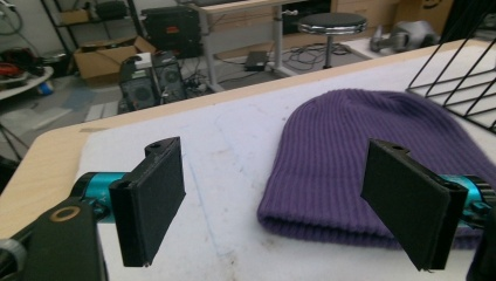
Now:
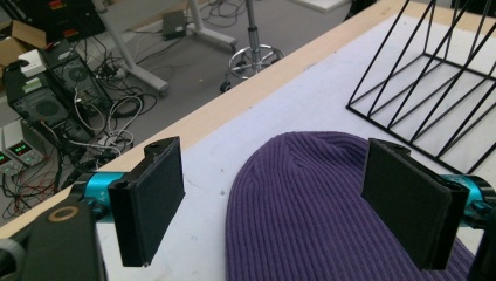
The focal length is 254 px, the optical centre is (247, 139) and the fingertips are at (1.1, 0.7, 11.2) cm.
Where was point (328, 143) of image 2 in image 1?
[384, 97]
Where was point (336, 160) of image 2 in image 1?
[389, 110]
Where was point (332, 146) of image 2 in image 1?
[388, 100]
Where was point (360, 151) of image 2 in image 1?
[413, 104]
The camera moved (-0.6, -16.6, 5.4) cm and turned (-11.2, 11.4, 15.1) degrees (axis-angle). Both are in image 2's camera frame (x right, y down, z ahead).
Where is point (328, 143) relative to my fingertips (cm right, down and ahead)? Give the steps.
Same point in image 1: (384, 97)
Lens distortion: small
With the camera's turn undone = (384, 97) rotated by (11.2, -11.4, -15.1) degrees = (310, 21)
Shift in y = 21 - 143 = -122 px
Pixels from centre = 21 - 139 = -118 px
Depth = (focal length * move down - pixels from centre * move ahead) / shift = (254 * (-16.6) - (-118) * 5.4) / (-122) = (-4216.4 - (-637.2)) / (-122) = -3579.2 / (-122) = 29.3 cm
Right of the camera = (x - centre x) * depth / focal length = (328 - 247) * 29.3 / 254 = 9.3 cm
Down from the camera = (y - centre y) * depth / focal length = (143 - 139) * 29.3 / 254 = 0.5 cm
Offset = (right, down, depth) - fingertips = (9.3, 0.5, 29.3) - (1.1, 0.7, 11.2) = (8.2, -0.2, 18.1) cm
If I closed now, would that point be between the fingertips? no
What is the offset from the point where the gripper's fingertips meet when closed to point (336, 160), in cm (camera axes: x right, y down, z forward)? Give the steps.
Same point in image 1: (389, 110)
Lens distortion: small
With the camera's turn undone = (389, 110) rotated by (11.2, -11.4, -15.1) degrees = (317, 34)
Shift in y = 34 - 160 = -126 px
Pixels from centre = 34 - 139 = -105 px
Depth = (focal length * move down - pixels from centre * move ahead) / shift = (254 * (-16.6) - (-105) * 5.4) / (-126) = (-4216.4 - (-567)) / (-126) = -3649.4 / (-126) = 29.0 cm
Right of the camera = (x - centre x) * depth / focal length = (336 - 247) * 29.0 / 254 = 10.2 cm
Down from the camera = (y - centre y) * depth / focal length = (160 - 139) * 29.0 / 254 = 2.4 cm
Offset = (right, down, depth) - fingertips = (10.2, 2.4, 29.0) - (1.1, 0.7, 11.2) = (9.1, 1.7, 17.8) cm
If I closed now, would that point be between the fingertips? no
